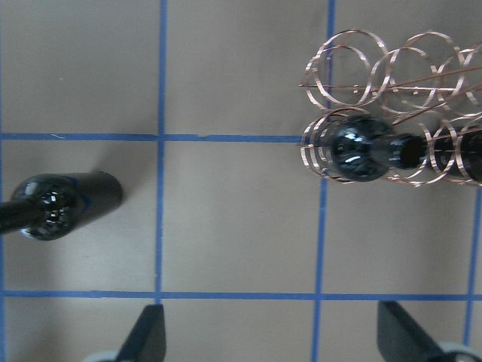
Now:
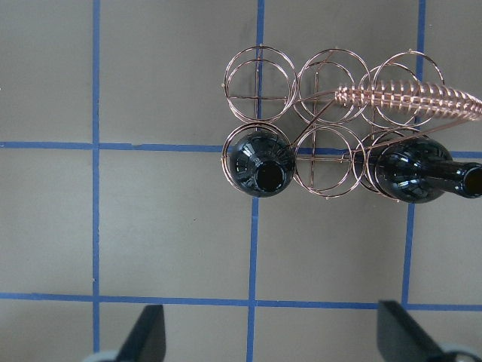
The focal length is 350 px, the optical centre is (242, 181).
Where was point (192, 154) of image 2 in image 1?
[259, 146]
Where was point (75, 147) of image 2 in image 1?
[139, 138]
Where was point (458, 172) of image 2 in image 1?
out of view
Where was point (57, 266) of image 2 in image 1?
[119, 262]
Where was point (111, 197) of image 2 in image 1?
[176, 190]
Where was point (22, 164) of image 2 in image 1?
[82, 156]
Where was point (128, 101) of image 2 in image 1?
[194, 91]
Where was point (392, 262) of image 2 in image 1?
[459, 253]
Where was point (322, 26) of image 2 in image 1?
[392, 16]
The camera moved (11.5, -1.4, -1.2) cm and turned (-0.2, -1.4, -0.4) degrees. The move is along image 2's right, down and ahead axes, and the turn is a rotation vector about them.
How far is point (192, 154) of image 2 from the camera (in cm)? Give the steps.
Match in image 1: (259, 146)
Lens distortion: small
Corrected for the turn = (259, 146) rotated by (0.2, 1.4, 0.4) degrees = (268, 145)
Shift in x = 268 - 192 = 76 px
Pixels from centre = 268 - 242 = 26 px
Depth = (focal length * move right - pixels from centre * move ahead) / shift = (350 * 11.5 - 26 * (-1.2)) / 76 = (4025 - (-31.2)) / 76 = 4056.2 / 76 = 53.4 cm
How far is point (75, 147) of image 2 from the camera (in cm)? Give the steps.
Match in image 1: (139, 138)
Lens distortion: small
Corrected for the turn = (139, 138) rotated by (0.2, 1.4, 0.4) degrees = (148, 136)
Shift in x = 148 - 75 = 73 px
Pixels from centre = 148 - 242 = -94 px
Depth = (focal length * move right - pixels from centre * move ahead) / shift = (350 * 11.5 - (-94) * (-1.2)) / 73 = (4025 - 112.8) / 73 = 3912.2 / 73 = 53.6 cm
